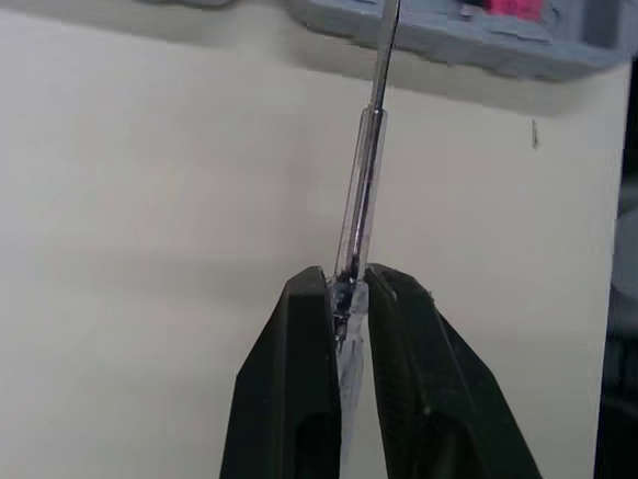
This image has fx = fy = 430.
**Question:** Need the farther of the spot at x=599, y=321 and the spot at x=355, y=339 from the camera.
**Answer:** spot at x=599, y=321

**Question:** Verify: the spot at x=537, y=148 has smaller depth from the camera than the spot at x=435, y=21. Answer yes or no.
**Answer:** no

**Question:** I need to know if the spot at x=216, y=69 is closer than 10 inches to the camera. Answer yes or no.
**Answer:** yes

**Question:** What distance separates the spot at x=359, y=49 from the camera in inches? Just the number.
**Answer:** 5.6

